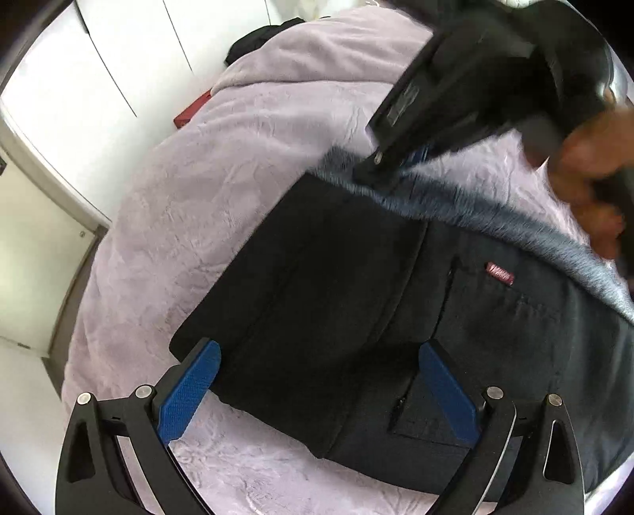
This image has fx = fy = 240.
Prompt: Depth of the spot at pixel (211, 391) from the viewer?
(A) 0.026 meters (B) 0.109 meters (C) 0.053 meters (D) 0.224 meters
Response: (B) 0.109 meters

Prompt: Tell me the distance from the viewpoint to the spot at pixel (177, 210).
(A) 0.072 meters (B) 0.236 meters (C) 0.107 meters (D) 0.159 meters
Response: (D) 0.159 meters

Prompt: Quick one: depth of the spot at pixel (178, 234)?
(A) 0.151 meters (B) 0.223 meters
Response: (A) 0.151 meters

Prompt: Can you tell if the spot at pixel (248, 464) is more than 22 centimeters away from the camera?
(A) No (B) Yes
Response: (A) No

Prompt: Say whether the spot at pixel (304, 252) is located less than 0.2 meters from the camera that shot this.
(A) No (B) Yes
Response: (B) Yes

